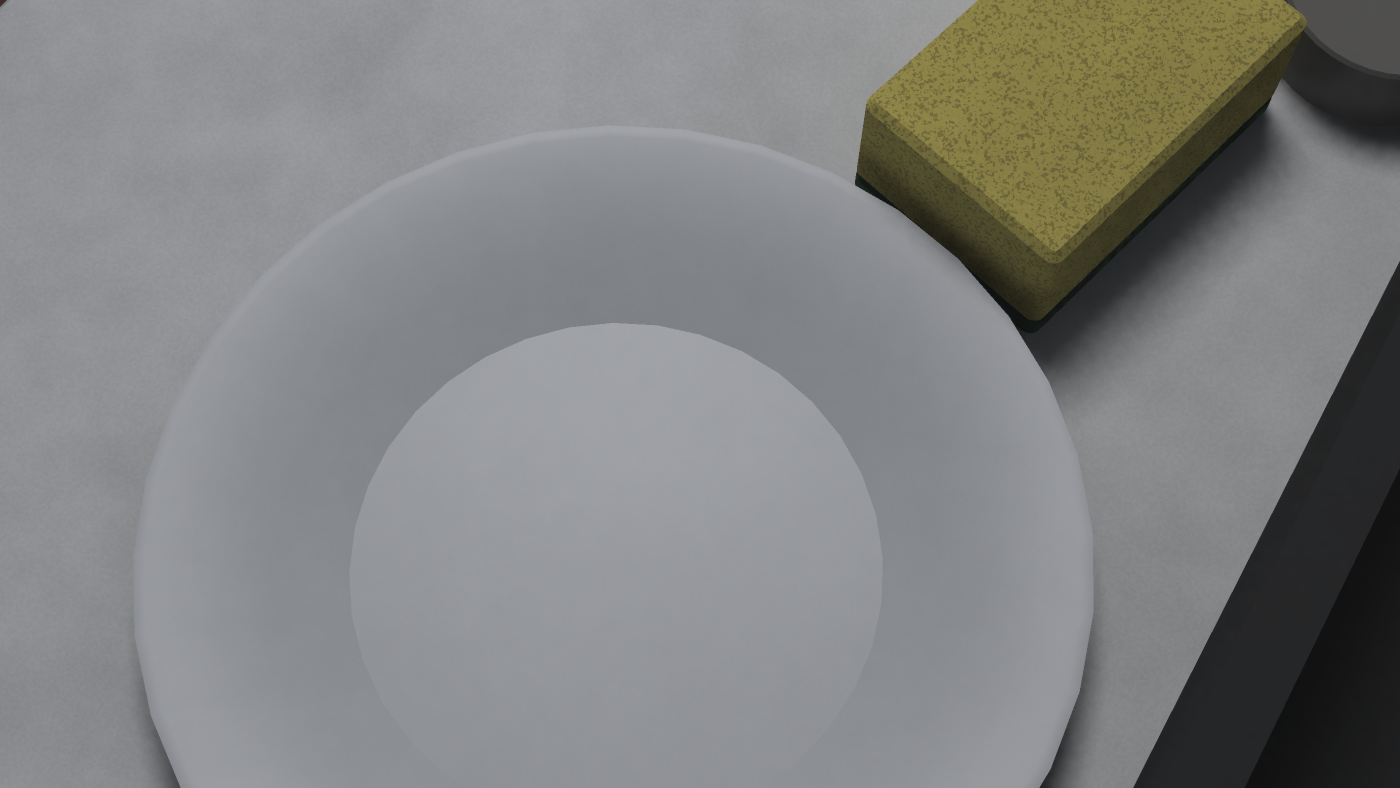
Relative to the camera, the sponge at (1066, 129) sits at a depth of 0.498 m.
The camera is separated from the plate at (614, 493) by 0.501 m.
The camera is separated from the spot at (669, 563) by 0.495 m.
